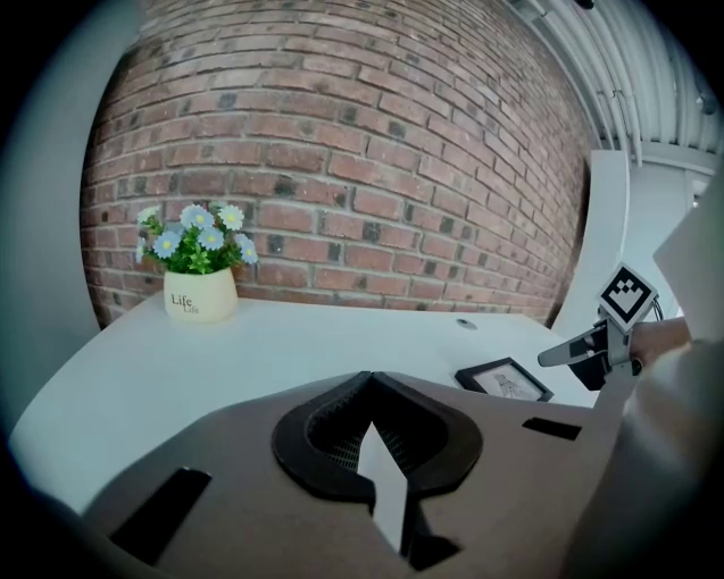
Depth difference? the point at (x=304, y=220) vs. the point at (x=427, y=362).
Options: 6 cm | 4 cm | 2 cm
6 cm
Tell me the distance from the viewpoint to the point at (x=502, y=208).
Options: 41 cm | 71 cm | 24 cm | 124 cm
41 cm
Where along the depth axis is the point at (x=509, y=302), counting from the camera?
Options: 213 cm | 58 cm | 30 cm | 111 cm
58 cm
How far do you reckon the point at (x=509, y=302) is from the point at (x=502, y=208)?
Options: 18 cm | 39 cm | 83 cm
39 cm
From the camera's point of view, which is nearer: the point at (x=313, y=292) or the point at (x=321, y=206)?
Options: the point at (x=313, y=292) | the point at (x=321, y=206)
the point at (x=321, y=206)
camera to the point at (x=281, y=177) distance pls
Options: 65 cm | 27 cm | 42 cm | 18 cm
27 cm
